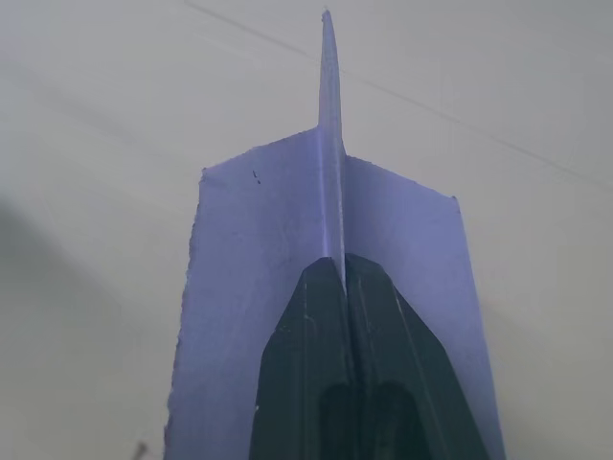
> Compute the depth of the point at x=231, y=256 in camera coordinates. Use millimeters.
119 mm
> please estimate depth for the point at x=277, y=183
Use millimeters.
129 mm
> What distance is the point at x=235, y=319 from the camera at (millimeters)?
103 mm
> distance camera the point at x=323, y=345
Use millimeters.
63 mm
> Tell me if the point at x=455, y=317 is farther away than the point at x=533, y=175.
No
> Find the depth of the point at x=397, y=358. Use millimeters.
61 mm
> Taking depth into account, what's the distance between the point at x=231, y=256 and the point at x=235, y=319 (millimeters)?
23 mm
